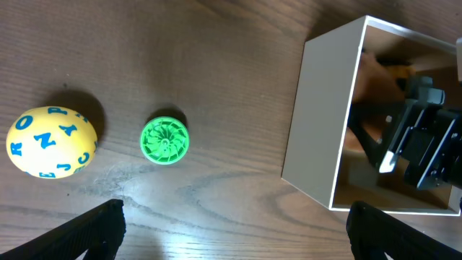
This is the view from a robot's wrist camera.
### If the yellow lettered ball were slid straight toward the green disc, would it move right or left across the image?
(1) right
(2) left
(1) right

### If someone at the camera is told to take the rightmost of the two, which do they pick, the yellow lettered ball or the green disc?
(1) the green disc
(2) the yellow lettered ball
(1) the green disc

